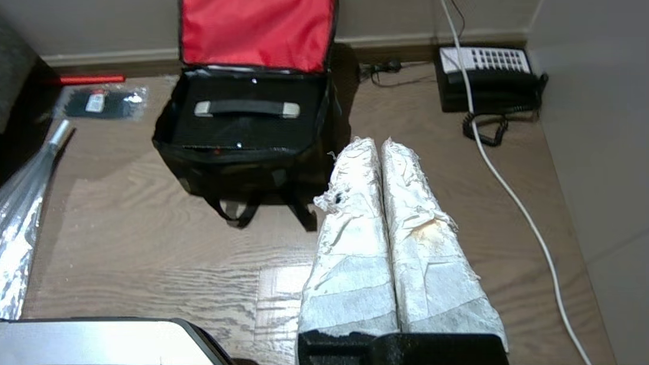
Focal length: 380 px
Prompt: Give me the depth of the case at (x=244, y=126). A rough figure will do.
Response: approximately 28 inches

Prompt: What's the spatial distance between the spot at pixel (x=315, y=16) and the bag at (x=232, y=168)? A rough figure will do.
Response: approximately 13 inches

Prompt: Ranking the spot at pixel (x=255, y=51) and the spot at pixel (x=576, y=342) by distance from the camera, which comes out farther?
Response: the spot at pixel (x=255, y=51)

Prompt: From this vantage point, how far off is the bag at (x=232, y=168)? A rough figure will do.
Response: approximately 27 inches

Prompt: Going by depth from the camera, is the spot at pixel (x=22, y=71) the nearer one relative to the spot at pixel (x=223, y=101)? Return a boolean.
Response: false

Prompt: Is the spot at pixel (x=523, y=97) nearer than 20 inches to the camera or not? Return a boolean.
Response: false

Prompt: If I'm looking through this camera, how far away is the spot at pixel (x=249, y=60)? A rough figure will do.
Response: approximately 31 inches

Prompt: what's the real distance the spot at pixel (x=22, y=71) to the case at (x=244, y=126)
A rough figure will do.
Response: approximately 22 inches

